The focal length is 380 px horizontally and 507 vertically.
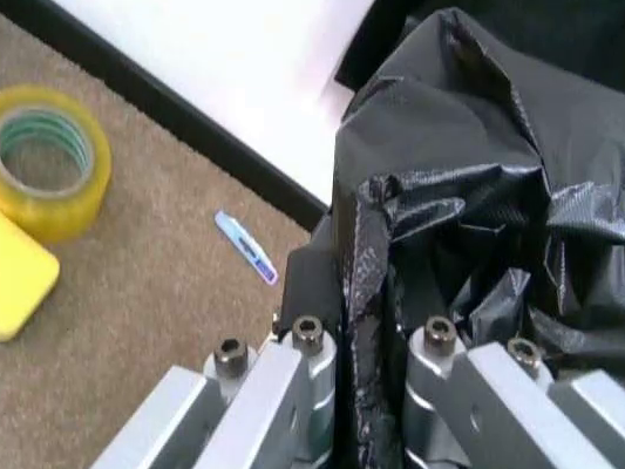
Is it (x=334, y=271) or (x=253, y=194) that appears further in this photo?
(x=253, y=194)

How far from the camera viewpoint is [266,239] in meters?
0.562

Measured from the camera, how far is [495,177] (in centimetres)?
10.9

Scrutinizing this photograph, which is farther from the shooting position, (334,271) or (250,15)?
(250,15)

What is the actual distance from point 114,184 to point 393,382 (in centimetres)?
45.4

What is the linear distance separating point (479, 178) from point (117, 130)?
0.486 m

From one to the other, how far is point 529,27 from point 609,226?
0.305 m

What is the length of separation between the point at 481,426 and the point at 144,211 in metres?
0.468

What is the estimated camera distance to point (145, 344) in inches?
16.41

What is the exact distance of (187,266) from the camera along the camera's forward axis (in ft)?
1.564

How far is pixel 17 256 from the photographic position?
356 millimetres

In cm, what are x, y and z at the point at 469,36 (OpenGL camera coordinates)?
(5.5, 5.2, -13.3)

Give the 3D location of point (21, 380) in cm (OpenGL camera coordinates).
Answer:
(-26.3, -9.9, -34.3)

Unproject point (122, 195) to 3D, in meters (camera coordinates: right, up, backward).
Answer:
(-0.229, 0.035, -0.460)

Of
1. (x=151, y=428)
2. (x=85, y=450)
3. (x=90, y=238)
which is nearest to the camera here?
(x=151, y=428)

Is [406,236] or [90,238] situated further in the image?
[90,238]

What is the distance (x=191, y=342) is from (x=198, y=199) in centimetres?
15.0

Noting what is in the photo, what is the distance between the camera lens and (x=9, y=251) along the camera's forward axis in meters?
0.353

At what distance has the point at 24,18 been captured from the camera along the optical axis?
1.493 feet

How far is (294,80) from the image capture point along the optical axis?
1.527 feet

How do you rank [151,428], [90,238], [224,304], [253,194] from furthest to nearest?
[253,194], [224,304], [90,238], [151,428]

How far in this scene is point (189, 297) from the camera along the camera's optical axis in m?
0.465

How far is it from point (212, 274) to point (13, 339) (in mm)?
208
